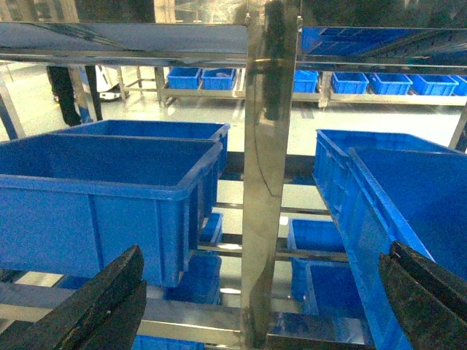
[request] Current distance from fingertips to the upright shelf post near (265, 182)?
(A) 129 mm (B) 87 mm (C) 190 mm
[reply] C
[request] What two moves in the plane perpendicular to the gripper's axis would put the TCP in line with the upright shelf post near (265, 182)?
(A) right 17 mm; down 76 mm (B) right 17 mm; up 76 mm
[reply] A
